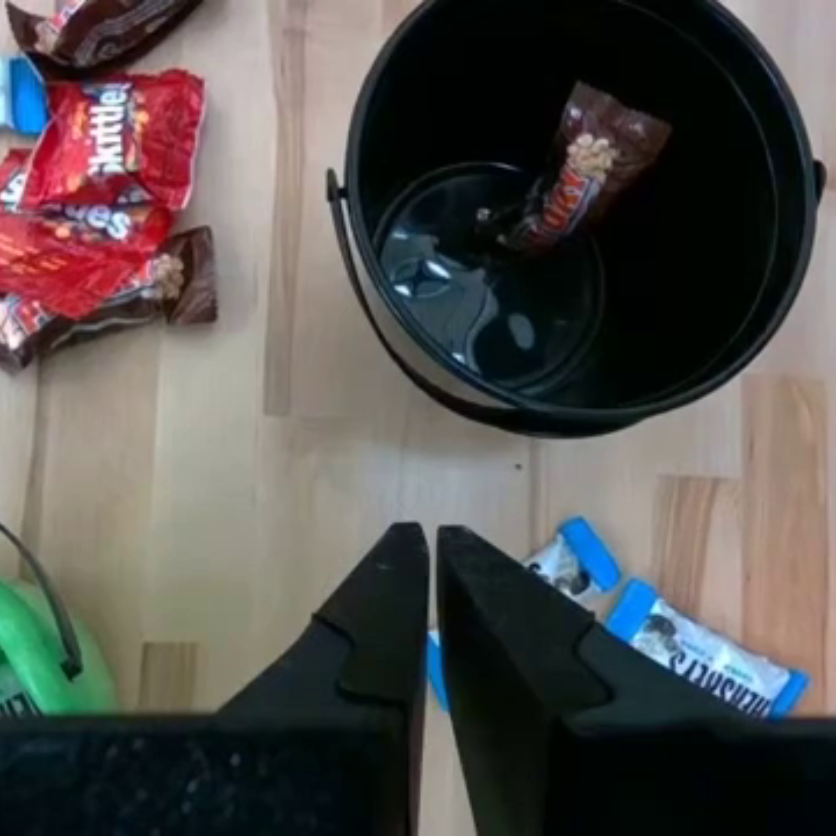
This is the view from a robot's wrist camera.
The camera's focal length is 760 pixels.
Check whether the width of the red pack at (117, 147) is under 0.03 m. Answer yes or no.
no
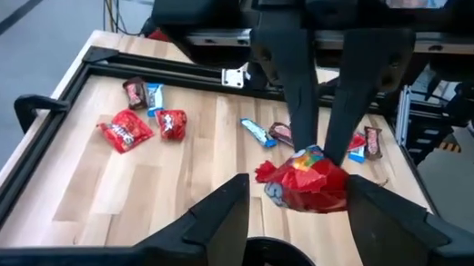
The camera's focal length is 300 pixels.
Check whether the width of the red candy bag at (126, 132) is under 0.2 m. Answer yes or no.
yes
